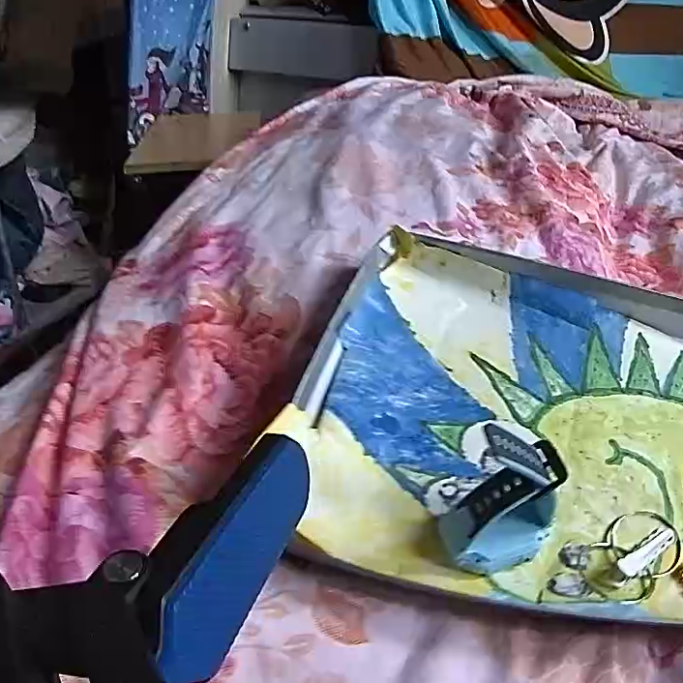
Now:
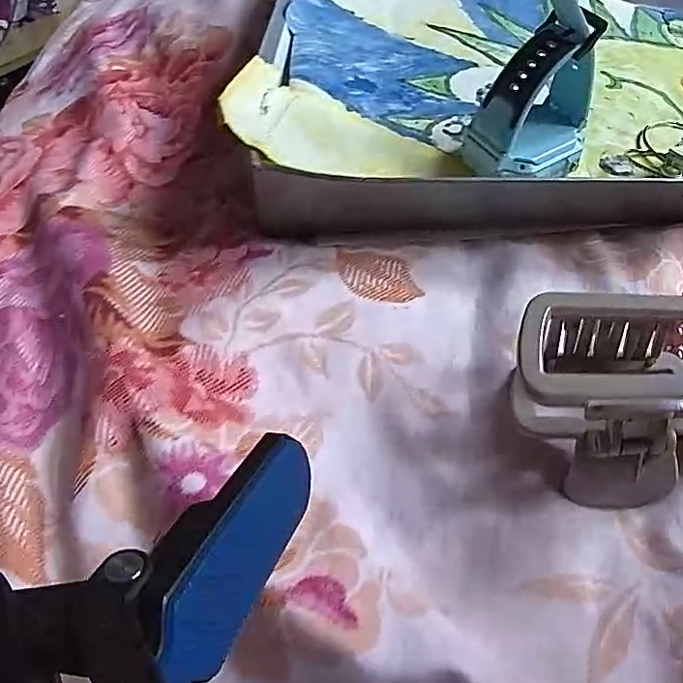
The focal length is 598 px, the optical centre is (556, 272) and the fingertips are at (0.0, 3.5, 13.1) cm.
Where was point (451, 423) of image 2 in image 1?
out of view
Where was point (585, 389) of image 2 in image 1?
out of view
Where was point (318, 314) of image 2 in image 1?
[288, 637]
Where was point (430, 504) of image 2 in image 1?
out of view
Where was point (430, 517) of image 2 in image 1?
out of view
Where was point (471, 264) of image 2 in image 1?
[414, 626]
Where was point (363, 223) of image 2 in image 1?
[342, 573]
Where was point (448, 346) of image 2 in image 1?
out of view
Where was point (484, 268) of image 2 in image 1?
[422, 632]
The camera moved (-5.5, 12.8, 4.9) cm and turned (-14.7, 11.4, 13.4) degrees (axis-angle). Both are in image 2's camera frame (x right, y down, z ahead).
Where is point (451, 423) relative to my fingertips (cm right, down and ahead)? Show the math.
Match in image 1: out of view, so can't triangulate
Estimated depth ~ 17.3 cm
Right of the camera = (x - centre x) * depth / focal length = (451 - 556) * 17.3 / 598 = -3.0 cm
Down from the camera = (y - centre y) * depth / focal length = (423 - 272) * 17.3 / 598 = 4.4 cm
From the fingertips = (right, down, depth) - fingertips = (-3.0, 4.4, 17.3) - (0.0, 3.5, 13.1) = (-3.0, 0.9, 4.2) cm
Between the fingers? no
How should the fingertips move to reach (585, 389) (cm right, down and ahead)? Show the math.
Match in image 1: out of view, so can't triangulate
Estimated depth ~ 15.7 cm
Right of the camera = (x - centre x) * depth / focal length = (585 - 556) * 15.7 / 598 = 0.8 cm
Down from the camera = (y - centre y) * depth / focal length = (389 - 272) * 15.7 / 598 = 3.1 cm
From the fingertips = (right, down, depth) - fingertips = (0.8, 3.1, 15.7) - (0.0, 3.5, 13.1) = (0.8, -0.4, 2.6) cm
Between the fingers? no
